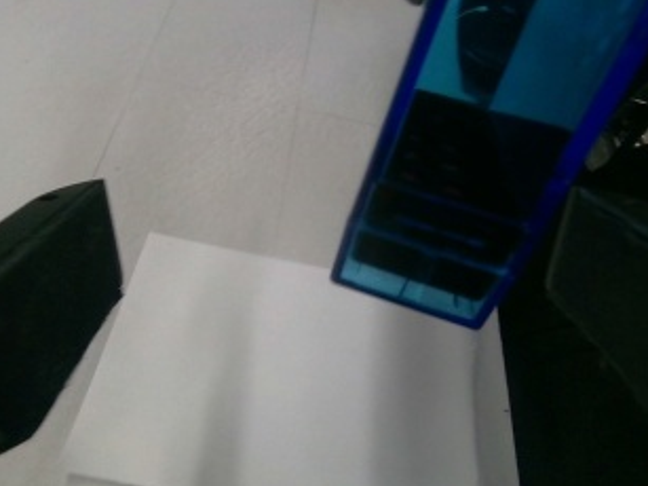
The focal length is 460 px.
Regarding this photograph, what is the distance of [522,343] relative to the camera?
22.5 centimetres

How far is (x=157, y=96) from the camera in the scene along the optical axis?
0.811ft

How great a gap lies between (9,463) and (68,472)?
20 mm

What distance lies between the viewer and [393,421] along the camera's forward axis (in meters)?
0.182

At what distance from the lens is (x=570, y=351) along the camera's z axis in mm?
216

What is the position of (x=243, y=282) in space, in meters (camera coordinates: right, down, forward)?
(-0.036, 0.017, 0.201)

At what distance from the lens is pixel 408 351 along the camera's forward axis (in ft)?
0.651

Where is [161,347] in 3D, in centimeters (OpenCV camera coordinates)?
(-6.5, 4.2, 17.9)

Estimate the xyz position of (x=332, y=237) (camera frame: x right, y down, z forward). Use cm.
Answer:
(0.4, -0.3, 22.2)

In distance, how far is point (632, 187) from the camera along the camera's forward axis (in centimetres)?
30.8

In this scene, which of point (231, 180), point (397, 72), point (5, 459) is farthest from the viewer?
point (397, 72)

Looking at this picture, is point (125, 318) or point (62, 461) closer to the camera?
point (62, 461)

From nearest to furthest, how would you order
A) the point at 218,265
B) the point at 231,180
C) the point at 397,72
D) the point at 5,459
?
the point at 5,459, the point at 218,265, the point at 231,180, the point at 397,72

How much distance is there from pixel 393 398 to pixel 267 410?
5.1 centimetres

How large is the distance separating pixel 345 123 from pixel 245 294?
122mm

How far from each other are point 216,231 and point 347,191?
2.80 inches

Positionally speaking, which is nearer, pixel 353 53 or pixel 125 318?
pixel 125 318

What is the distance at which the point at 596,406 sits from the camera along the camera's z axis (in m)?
0.203

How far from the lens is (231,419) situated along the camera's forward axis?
0.171m

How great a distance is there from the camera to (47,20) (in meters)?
0.262

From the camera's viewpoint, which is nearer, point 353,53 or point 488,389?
point 488,389

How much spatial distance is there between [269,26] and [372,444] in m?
0.256

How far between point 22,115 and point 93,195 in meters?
0.197
